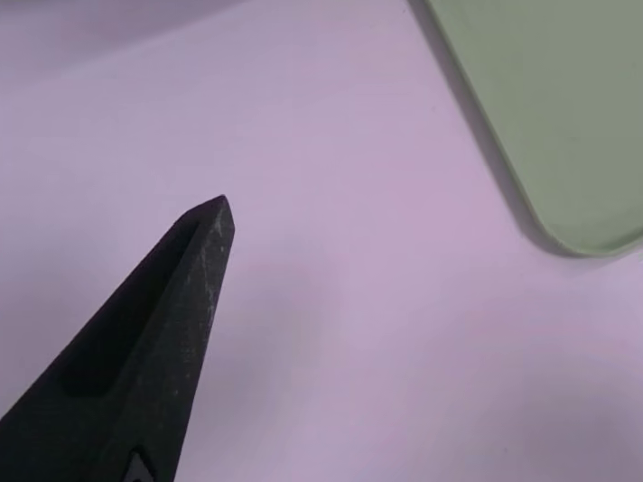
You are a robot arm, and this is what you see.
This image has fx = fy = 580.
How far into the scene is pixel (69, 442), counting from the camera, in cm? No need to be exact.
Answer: 7
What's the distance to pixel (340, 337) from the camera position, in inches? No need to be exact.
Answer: 12
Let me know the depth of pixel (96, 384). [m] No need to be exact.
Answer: 0.08
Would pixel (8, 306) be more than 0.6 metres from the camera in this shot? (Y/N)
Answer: N.
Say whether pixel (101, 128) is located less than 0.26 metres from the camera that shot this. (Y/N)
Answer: N.
